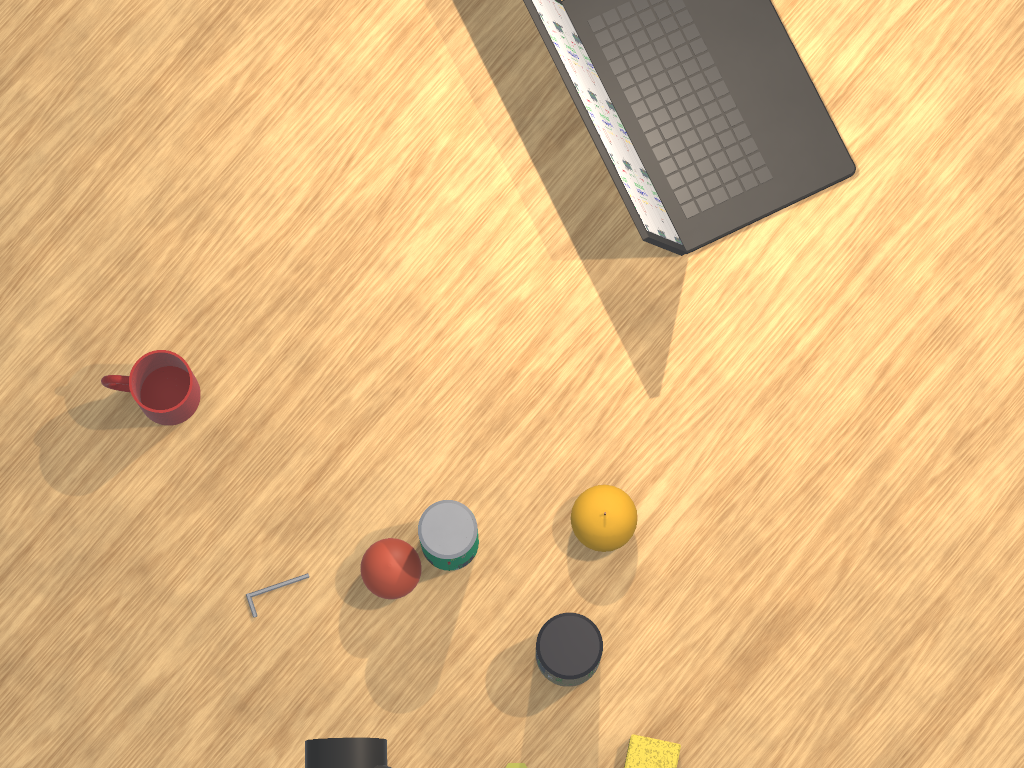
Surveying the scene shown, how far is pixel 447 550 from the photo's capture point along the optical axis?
11.570 ft

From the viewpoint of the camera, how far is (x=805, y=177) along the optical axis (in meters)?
3.711

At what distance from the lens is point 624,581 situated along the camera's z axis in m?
3.643

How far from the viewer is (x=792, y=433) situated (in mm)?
3672

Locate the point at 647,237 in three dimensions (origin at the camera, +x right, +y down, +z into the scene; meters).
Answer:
(0.148, -0.160, 3.499)

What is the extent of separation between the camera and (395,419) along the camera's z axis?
144.69 inches

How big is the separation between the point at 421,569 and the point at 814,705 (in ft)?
1.542

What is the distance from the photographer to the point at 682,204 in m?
3.705

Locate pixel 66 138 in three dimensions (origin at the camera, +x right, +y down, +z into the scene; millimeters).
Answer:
(-519, -286, 3733)

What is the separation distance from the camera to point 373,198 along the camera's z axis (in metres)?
3.720

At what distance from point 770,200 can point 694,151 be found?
105 mm

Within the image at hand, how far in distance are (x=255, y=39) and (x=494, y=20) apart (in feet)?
0.922

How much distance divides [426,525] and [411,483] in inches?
5.49

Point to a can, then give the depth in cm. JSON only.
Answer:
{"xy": [569, 649], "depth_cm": 352.0}

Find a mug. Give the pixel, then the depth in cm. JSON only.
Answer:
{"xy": [160, 387], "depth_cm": 367.8}

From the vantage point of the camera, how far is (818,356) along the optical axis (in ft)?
12.096
